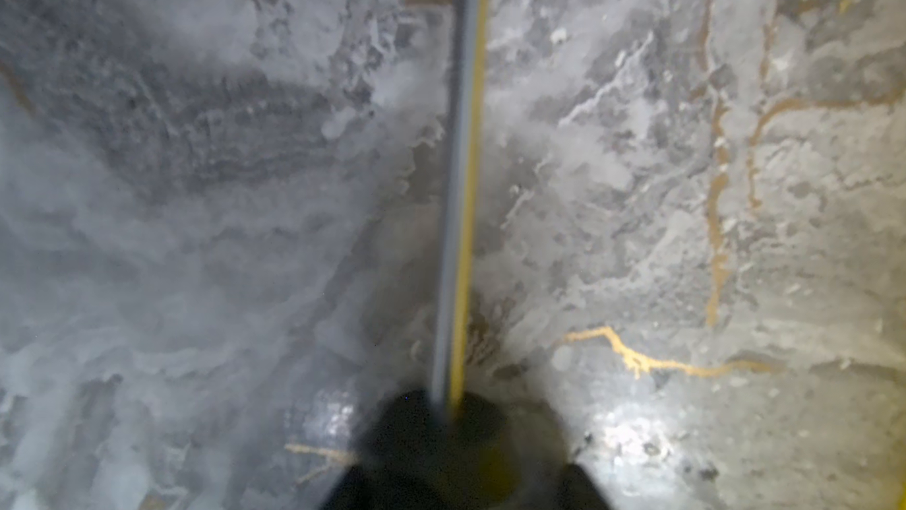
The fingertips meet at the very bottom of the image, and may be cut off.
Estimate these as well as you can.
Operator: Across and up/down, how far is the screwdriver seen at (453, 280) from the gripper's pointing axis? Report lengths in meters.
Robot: 0.003 m to the left, 0.045 m up
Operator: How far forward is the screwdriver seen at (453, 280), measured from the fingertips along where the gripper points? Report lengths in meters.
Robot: approx. 0.012 m
